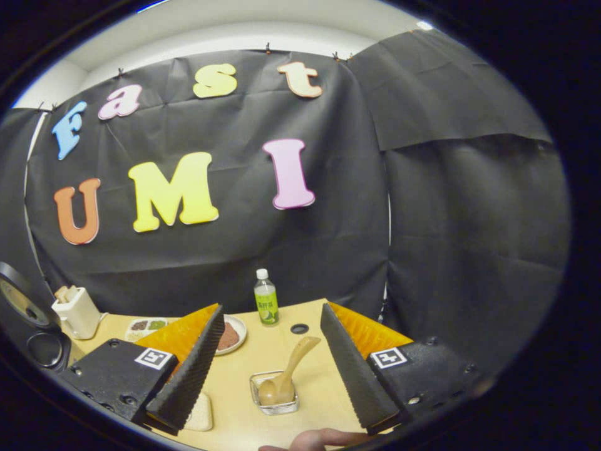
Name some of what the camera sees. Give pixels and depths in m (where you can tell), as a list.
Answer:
- pale shallow container [199, 411]
- open cooker [31, 313]
- wooden table [318, 369]: 0.339 m
- white toaster [77, 311]
- green bottle [265, 297]: 0.502 m
- small clear chopstick holder [273, 402]

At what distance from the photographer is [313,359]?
0.378 metres

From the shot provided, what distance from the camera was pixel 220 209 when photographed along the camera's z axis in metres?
0.674

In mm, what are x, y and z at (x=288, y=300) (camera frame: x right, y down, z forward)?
(-38, 345, 757)

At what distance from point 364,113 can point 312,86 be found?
29.6 cm

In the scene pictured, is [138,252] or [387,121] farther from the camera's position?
[387,121]

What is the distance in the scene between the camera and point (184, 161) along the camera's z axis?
62.4 centimetres

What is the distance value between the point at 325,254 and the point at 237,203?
0.407m

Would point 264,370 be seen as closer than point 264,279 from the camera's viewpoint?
Yes

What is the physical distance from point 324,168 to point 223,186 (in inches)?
15.86

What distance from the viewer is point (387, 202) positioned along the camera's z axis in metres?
0.838

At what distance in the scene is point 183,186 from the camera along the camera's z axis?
62.9cm

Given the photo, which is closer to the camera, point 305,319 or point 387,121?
point 305,319

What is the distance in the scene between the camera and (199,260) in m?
0.647

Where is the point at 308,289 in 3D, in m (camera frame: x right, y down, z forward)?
(0.038, 0.291, 0.777)

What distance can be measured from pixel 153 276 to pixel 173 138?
620 millimetres

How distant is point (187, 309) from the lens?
635 millimetres

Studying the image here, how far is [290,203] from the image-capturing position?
2.416ft
